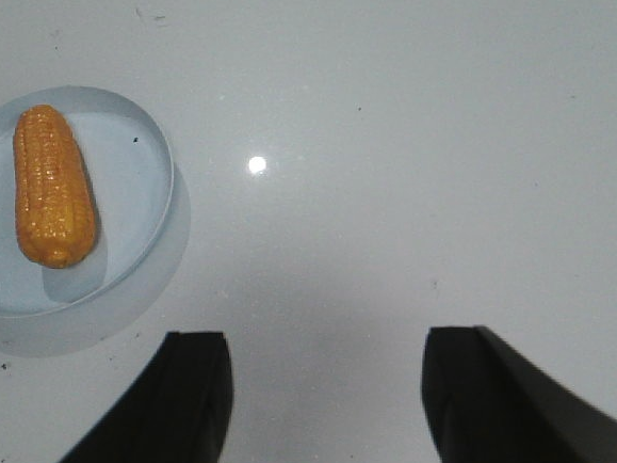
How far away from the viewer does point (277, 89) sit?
0.42 meters

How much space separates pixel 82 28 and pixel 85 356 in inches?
11.38

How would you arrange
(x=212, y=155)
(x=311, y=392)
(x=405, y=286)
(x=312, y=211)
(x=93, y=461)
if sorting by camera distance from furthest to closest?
(x=212, y=155)
(x=312, y=211)
(x=405, y=286)
(x=311, y=392)
(x=93, y=461)

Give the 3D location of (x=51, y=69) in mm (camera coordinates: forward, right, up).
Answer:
(448, -216, 136)

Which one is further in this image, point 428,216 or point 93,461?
point 428,216

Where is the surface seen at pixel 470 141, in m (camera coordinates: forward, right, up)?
(0.393, 0.122, 0.068)

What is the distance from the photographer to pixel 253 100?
422mm

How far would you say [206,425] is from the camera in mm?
89

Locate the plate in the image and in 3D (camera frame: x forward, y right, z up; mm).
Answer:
(139, 196), at (393, -126, 26)

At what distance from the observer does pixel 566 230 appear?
0.36 meters

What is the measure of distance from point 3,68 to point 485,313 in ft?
1.43

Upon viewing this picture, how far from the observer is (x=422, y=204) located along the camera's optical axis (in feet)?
1.23

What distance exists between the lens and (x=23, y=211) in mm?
343

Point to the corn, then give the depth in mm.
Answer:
[53, 187], 353 mm

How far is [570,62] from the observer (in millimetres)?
416

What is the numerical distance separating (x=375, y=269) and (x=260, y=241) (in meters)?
0.08

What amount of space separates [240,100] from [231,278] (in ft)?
0.49

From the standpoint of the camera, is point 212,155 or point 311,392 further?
point 212,155

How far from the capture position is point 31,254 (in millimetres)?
340
